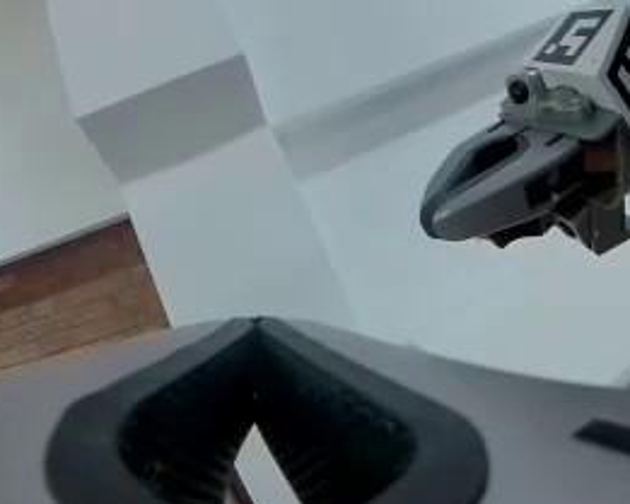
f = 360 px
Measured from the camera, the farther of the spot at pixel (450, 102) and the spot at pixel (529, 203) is the spot at pixel (450, 102).
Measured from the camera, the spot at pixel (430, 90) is 107.1 cm away.
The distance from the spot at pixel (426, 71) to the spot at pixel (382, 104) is 17.6 cm.
